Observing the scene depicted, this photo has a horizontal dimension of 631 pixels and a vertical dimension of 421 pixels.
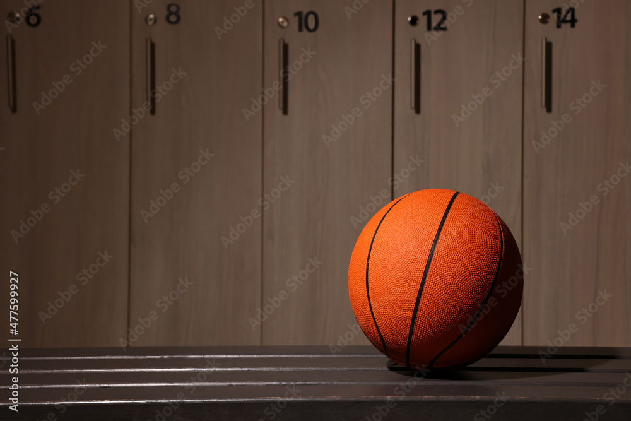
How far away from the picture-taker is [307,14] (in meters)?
4.20

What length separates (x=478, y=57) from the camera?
13.5ft

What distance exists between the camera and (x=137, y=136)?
425cm

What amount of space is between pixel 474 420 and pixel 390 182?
2.74 m

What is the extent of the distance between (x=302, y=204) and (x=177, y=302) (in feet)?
2.24

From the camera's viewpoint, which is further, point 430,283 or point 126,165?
point 126,165

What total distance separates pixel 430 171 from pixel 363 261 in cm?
248

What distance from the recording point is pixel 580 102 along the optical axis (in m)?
4.09

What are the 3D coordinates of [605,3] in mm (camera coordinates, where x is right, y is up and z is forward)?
(1188, 848, 4062)

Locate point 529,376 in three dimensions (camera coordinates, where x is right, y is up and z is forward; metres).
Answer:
(0.38, -0.29, 1.76)

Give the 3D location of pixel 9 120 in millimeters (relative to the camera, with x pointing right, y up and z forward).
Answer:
(-1302, 383, 4215)

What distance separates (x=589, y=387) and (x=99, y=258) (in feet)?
9.74

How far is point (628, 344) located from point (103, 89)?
2.44 metres

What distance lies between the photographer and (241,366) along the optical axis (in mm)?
1912

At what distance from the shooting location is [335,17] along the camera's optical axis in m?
4.20

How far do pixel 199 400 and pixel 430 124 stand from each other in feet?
9.22

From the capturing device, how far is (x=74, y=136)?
424 centimetres

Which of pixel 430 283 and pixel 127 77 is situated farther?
pixel 127 77

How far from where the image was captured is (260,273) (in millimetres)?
4266

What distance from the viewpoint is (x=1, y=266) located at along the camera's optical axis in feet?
13.9
